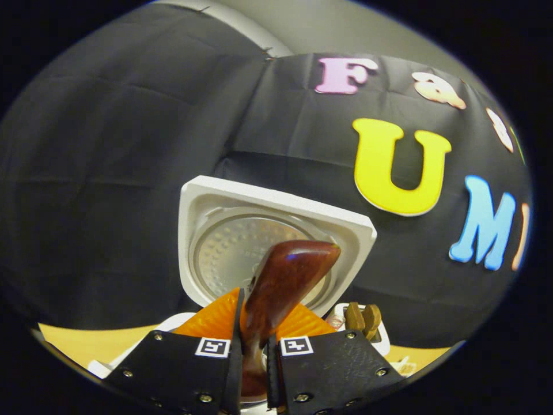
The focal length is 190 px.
[request] Roughly how far is the spot at (259, 97) from the spot at (197, 109) in the actual scene?
(A) 16 cm
(B) 8 cm
(C) 4 cm
(D) 31 cm
[reply] D
[request] What's the distance to the spot at (209, 78) from the camera position?
(A) 35 cm
(B) 68 cm
[reply] B
[request] From the spot at (326, 287), how far is the spot at (199, 325)?
(A) 60 cm
(B) 31 cm
(C) 8 cm
(D) 16 cm
[reply] D
[request] Camera distance of the spot at (199, 325)?
(A) 4 cm
(B) 8 cm
[reply] B
[request] Let me know the depth of the spot at (197, 109).
(A) 129 cm
(B) 70 cm
[reply] B
[request] Tell me if the spot at (259, 97) is farther away than the spot at (204, 301).
(A) No
(B) Yes
[reply] B
[request] How far does the camera sit from the spot at (326, 287)?
(A) 36 cm
(B) 10 cm
(C) 19 cm
(D) 66 cm
[reply] C
